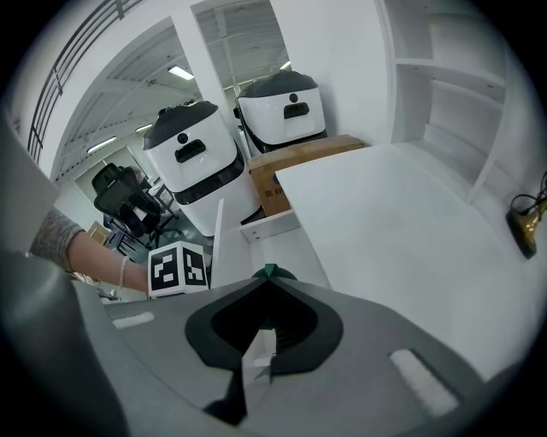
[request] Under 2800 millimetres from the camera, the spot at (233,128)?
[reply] Yes.
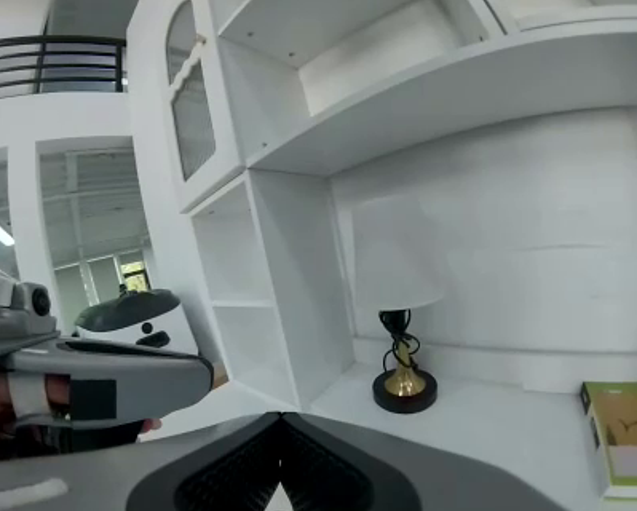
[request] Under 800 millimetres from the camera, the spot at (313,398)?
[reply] Yes.
